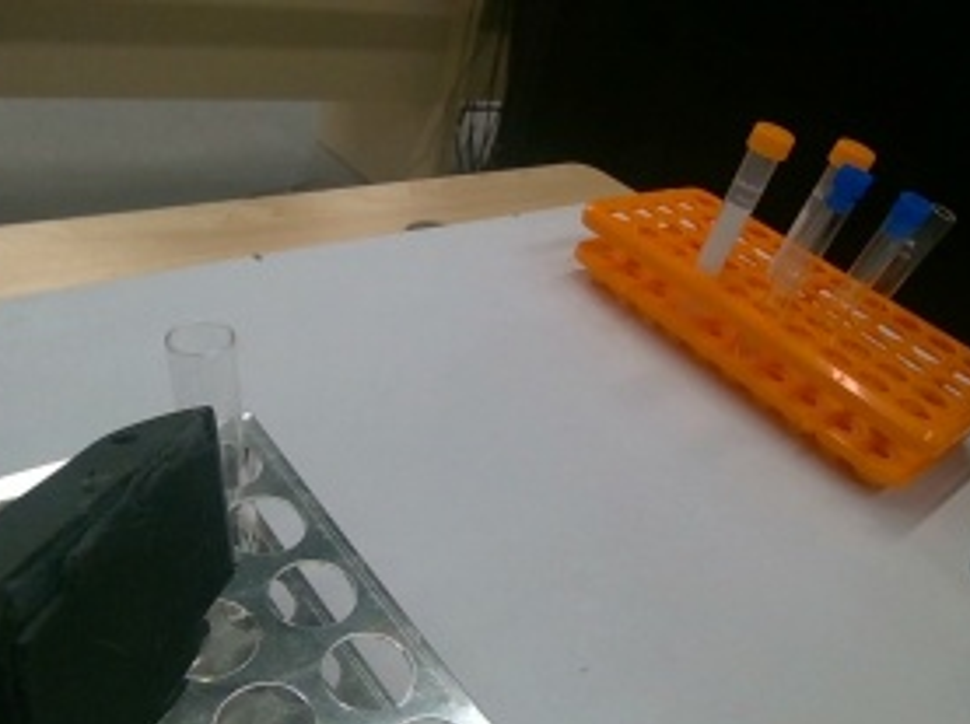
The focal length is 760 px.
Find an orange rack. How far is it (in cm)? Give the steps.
Pixel: (870, 379)
Edge pixels: (585, 209), (957, 439)
Span in pixels = √((957 − 585)² + (439 − 209)²) = 437 px
Real span ≈ 24.0 cm
Distance = focal length × real span / span in pixels = 760 × 24.0 / 437 = 41.7 cm
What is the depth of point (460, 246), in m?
0.485
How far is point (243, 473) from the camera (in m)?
0.193
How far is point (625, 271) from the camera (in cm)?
46.8
